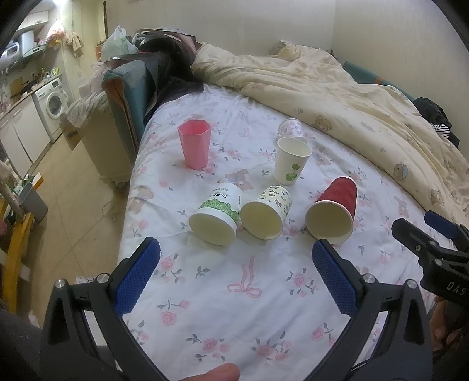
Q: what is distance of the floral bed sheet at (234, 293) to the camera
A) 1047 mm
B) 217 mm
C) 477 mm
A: B)
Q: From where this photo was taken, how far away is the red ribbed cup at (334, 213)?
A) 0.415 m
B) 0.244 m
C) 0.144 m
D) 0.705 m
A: B)
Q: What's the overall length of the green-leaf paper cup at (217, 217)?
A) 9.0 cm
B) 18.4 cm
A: A)
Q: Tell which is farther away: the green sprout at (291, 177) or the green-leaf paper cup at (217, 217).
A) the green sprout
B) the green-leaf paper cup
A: A)
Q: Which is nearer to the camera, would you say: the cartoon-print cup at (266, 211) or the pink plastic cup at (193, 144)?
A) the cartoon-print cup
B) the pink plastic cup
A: A)
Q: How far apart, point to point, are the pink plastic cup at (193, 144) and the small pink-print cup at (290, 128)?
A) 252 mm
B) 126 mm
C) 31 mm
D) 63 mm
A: A)
